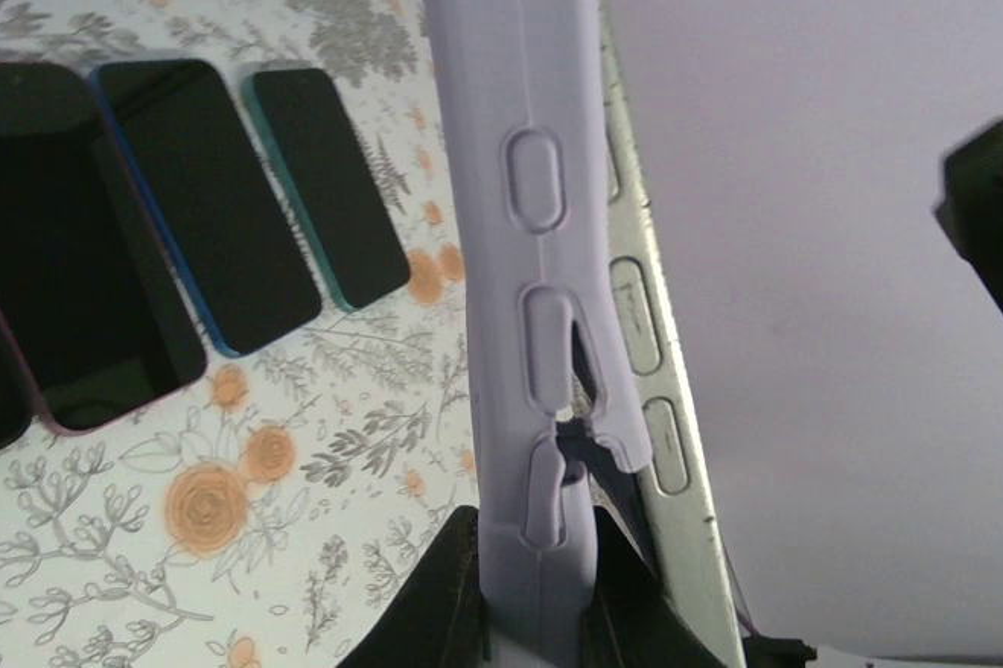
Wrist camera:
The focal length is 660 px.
Query: Please tell me how long the phone seen at (169, 105) is. I need it in millimetres. Digits only.
Result: 146
Query: How much distance separates the camera from the phone seen at (169, 105) in millimetres? Digits only.
Result: 315
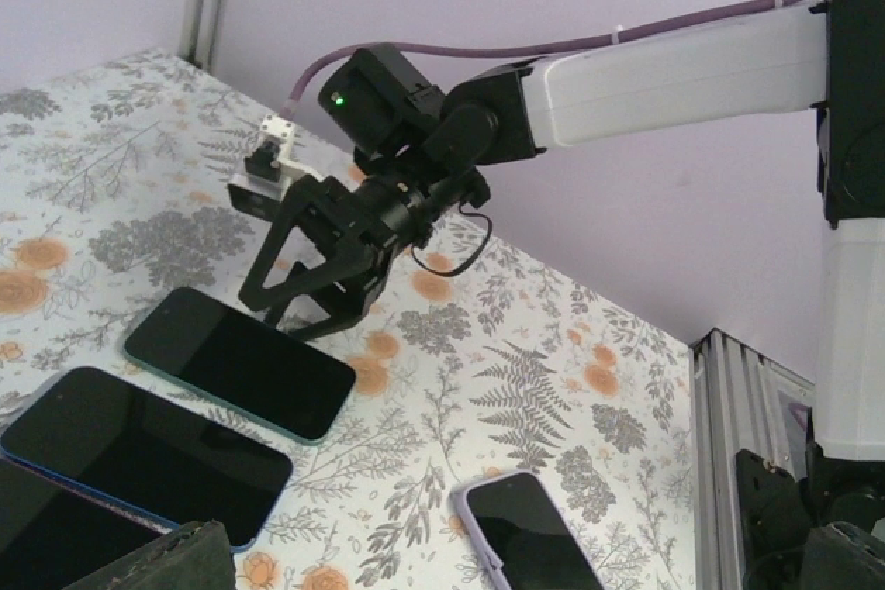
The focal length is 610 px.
Query: Please tell me how long the blue-edged phone seen at (117, 442) is. I need it in millimetres. Digits only.
Result: 146
Query: How much distance separates the camera from the blue-edged phone seen at (117, 442) in millimetres? Digits only.
Result: 352
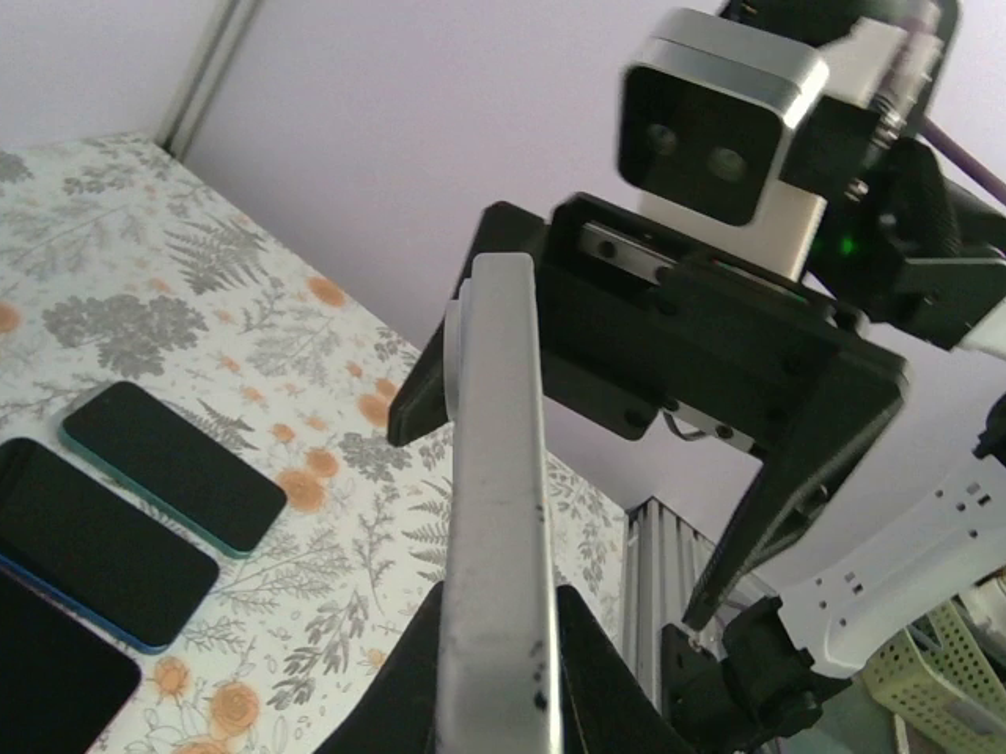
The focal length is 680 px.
Query: How much distance separates the camera from the phone seen at (123, 431) in millimetres? Digits only.
Result: 449
